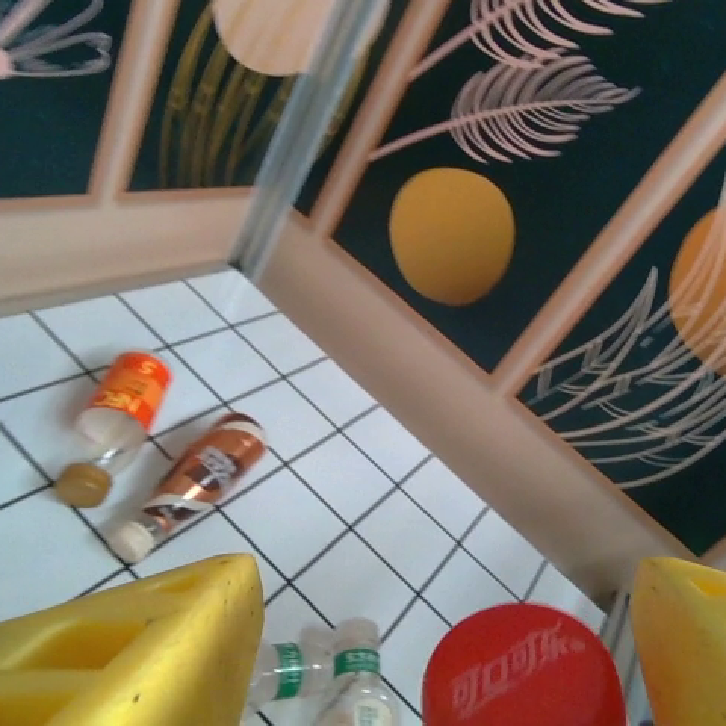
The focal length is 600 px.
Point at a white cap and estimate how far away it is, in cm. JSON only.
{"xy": [129, 540], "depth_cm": 48.0}
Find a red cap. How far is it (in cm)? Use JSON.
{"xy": [519, 664], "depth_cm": 8.7}
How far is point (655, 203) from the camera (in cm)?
65.2
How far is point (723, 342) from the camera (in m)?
0.662
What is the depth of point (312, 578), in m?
0.574
